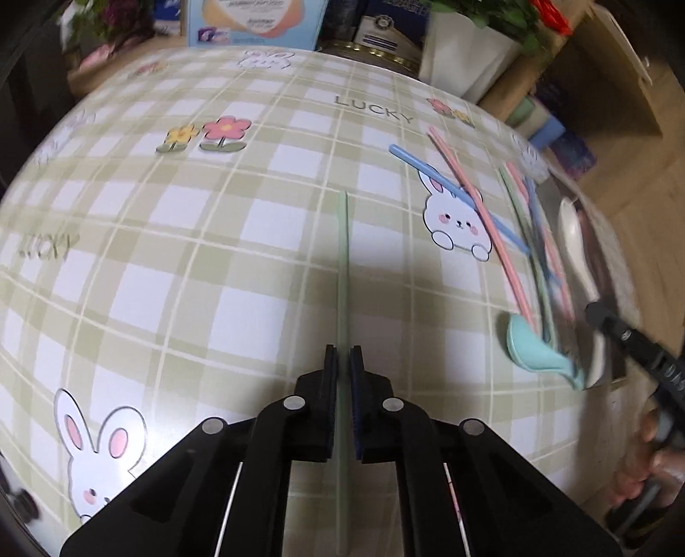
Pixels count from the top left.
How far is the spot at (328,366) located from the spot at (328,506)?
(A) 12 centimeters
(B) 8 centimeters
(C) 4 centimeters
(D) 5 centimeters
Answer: (B) 8 centimeters
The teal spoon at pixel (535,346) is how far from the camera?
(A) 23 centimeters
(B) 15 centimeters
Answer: (B) 15 centimeters
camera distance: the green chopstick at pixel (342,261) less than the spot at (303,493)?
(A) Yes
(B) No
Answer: (B) No
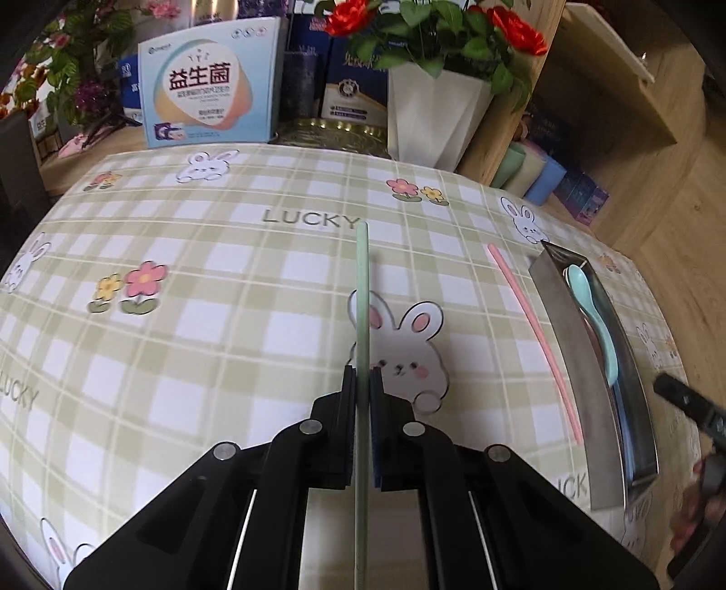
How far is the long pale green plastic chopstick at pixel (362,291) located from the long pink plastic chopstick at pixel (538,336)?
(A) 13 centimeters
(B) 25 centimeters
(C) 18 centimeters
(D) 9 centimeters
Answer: (C) 18 centimeters
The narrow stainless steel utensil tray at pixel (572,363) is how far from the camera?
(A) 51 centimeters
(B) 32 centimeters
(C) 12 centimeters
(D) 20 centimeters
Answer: (D) 20 centimeters
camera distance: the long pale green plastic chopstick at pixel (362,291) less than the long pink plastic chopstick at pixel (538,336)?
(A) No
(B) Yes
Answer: (B) Yes
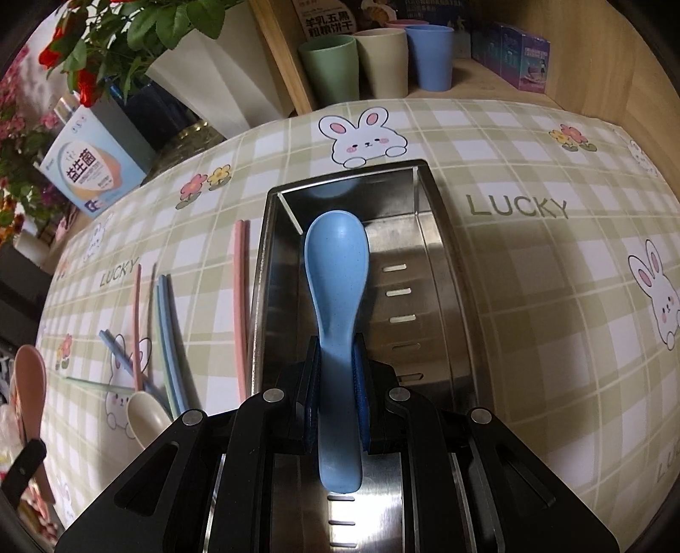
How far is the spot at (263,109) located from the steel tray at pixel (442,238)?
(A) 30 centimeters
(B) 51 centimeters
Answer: (A) 30 centimeters
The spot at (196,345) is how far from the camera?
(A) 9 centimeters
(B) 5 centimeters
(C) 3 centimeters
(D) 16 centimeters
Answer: (D) 16 centimeters
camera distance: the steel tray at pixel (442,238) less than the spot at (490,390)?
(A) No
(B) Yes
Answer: (A) No
